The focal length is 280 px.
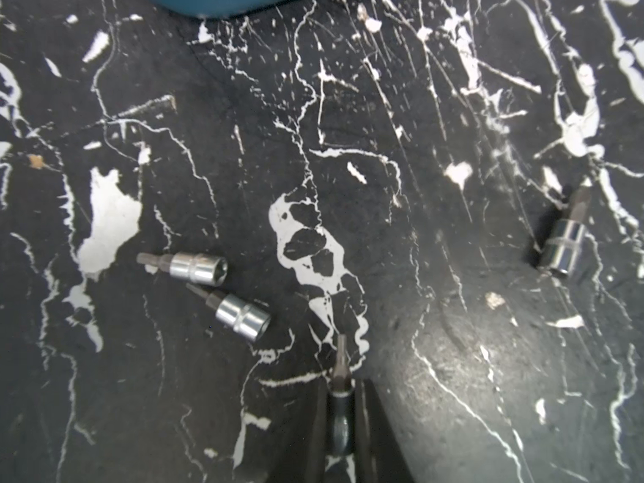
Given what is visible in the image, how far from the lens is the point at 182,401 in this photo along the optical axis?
0.115m

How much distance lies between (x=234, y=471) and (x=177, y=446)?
23 mm

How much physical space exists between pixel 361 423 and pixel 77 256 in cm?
12.4

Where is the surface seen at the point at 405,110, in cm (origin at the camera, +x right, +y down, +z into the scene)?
(3.6, -5.3, 11.8)

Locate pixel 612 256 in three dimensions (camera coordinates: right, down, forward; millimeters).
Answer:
(119, 6, 108)

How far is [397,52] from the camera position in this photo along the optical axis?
0.120 m

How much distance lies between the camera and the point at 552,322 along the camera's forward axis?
4.22 inches

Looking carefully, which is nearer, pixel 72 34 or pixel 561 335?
pixel 561 335

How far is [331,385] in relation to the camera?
9.2 cm

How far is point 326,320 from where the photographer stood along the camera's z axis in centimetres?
11.3

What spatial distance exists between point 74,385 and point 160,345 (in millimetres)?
35

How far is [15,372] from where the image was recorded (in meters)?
0.120

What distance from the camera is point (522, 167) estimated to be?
113 millimetres

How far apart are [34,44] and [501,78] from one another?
20.5cm

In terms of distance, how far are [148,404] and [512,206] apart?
162mm

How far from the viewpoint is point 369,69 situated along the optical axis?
4.75 inches

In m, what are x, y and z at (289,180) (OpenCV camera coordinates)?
(-0.013, -0.024, 0.119)

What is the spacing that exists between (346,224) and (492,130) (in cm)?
7.3

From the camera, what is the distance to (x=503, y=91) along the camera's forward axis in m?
0.116
